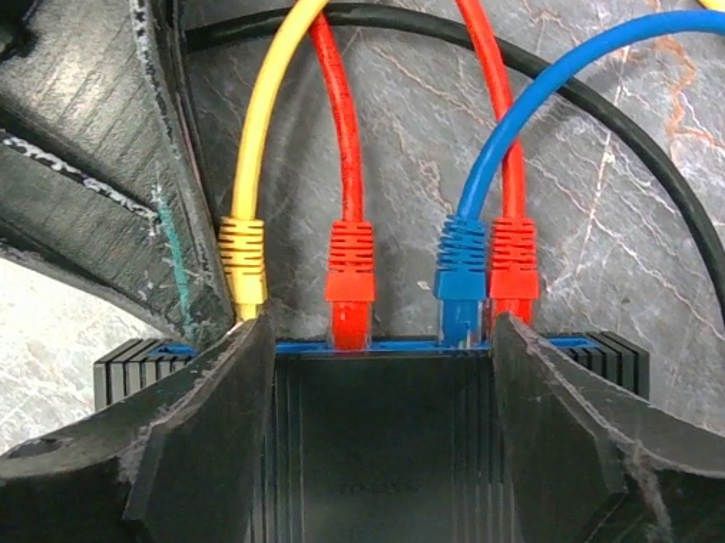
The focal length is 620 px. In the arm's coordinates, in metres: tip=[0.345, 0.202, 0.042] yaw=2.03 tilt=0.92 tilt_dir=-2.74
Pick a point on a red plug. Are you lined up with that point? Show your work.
Red plug: pixel (353, 241)
Where the gripper would land if lowered straight down: (379, 325)
Error right in the image ≈ -0.007 m
Error up in the image ≈ 0.022 m
Image right, in the arm's axes = (cos(yaw), sin(yaw)) = (cos(2.03), sin(2.03)) = (-0.443, 0.896)
Image up, in the arm's axes = (-sin(yaw), cos(yaw)) = (-0.896, -0.443)
Move = error right × image right + error up × image up = -0.007 × (-0.443, 0.896) + 0.022 × (-0.896, -0.443) = (-0.017, -0.016) m
Goal = tip + move = (0.345, 0.202) + (-0.017, -0.016) = (0.328, 0.186) m
Length of the move = √((-0.017)² + (-0.016)²) = 0.023 m
Lined up (within 0.02 m)? 0.023 ≥ 0.02, so no
